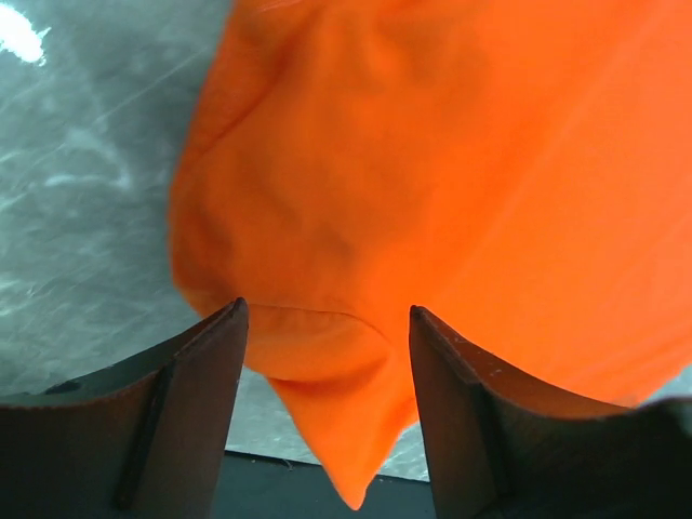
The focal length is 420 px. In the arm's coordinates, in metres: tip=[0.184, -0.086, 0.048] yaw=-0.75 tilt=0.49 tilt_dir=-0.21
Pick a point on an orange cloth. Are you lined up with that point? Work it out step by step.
Orange cloth: at (474, 161)
Spot straight below the gripper: (293, 254)
Gap right in the image ≈ 0.086 m
Gap up in the image ≈ 0.027 m
Image right, in the arm's axes = (cos(yaw), sin(yaw)) = (cos(-0.75), sin(-0.75)) = (0.732, -0.682)
Image up, in the arm's axes = (-sin(yaw), cos(yaw)) = (0.682, 0.732)
Move = gap right * image right + gap up * image up = 0.086 * (0.732, -0.682) + 0.027 * (0.682, 0.732) = (0.081, -0.039) m
New position = tip + move = (0.184, -0.086) + (0.081, -0.039) = (0.265, -0.125) m
Distance to move = sqrt(0.081^2 + (-0.039)^2) = 0.090 m
Lined up (within 0.02 m)? 0.090 >= 0.02, so no
